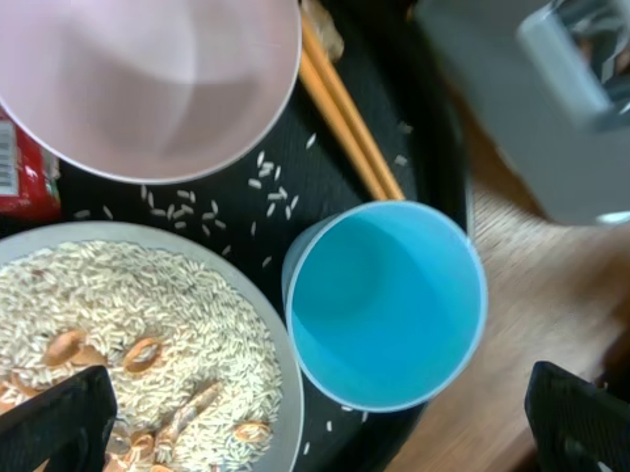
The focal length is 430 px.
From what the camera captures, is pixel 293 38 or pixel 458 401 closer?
pixel 293 38

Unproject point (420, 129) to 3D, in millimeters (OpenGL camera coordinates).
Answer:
(59, 60, -238)

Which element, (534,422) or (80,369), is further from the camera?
(80,369)

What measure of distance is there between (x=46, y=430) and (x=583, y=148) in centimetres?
23.7

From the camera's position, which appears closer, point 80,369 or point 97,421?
point 97,421

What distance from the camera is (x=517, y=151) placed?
24.6 cm

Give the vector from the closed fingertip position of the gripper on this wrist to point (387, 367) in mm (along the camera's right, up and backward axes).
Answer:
(31, -23, -89)

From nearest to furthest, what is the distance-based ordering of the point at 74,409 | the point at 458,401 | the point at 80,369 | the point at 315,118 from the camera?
the point at 74,409, the point at 80,369, the point at 315,118, the point at 458,401

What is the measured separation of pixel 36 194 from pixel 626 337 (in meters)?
0.37

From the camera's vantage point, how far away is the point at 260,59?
0.20m

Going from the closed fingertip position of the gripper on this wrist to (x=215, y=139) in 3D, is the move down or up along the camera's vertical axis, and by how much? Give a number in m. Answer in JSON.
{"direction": "up", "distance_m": 0.081}

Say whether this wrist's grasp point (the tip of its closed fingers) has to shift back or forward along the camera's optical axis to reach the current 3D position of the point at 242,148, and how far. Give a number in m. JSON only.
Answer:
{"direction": "forward", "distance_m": 0.085}

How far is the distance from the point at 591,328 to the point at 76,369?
307 millimetres

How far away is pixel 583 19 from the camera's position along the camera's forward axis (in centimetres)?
23.8

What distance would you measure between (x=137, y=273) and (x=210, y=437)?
0.304 feet

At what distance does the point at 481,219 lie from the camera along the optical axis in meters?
0.26

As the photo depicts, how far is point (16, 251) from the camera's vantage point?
0.19 meters

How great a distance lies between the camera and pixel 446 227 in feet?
0.51

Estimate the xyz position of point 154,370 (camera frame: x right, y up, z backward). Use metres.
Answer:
(-0.078, -0.066, -0.208)

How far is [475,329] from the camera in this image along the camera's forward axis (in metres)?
0.16

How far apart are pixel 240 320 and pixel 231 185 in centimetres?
7.0

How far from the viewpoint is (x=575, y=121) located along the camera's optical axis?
201mm

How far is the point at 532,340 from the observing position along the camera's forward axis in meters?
0.27

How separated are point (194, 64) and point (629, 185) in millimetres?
222

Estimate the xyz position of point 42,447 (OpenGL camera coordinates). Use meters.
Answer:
(-0.047, -0.036, -0.073)

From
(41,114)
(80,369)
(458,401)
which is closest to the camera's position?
(41,114)

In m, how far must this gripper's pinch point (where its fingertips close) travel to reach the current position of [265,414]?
0.15
